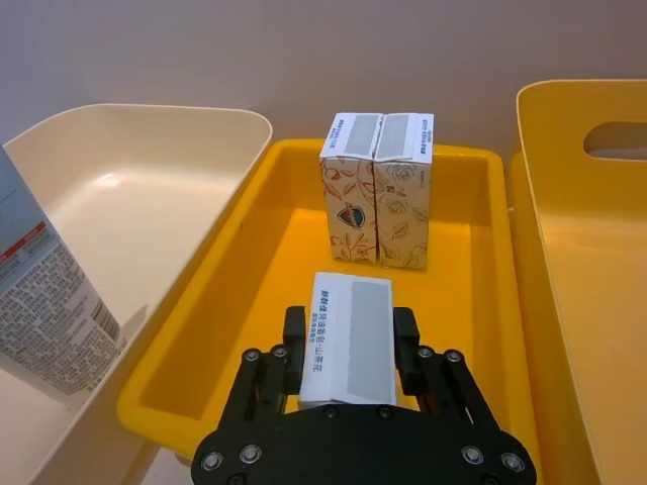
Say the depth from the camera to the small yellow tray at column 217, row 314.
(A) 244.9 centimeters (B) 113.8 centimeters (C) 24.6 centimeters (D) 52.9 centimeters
(C) 24.6 centimeters
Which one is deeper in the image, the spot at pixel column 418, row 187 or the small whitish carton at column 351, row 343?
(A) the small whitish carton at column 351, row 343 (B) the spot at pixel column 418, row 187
(B) the spot at pixel column 418, row 187
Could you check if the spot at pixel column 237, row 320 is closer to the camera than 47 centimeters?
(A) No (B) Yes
(B) Yes
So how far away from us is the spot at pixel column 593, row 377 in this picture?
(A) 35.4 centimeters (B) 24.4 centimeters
(B) 24.4 centimeters
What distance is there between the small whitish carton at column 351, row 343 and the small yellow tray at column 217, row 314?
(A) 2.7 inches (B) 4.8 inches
(B) 4.8 inches
